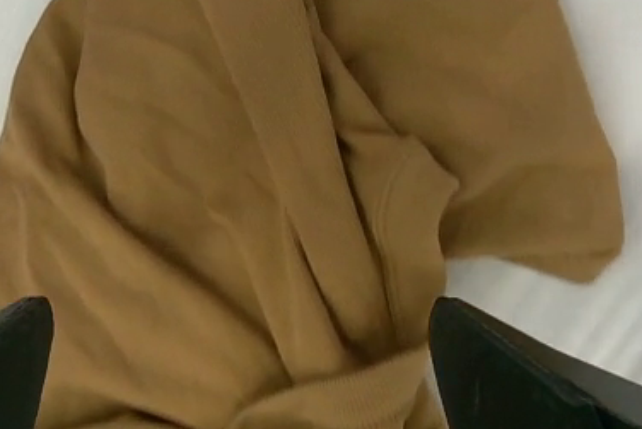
The brown cloth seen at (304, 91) lies roughly 10.5 cm from the fingertips.
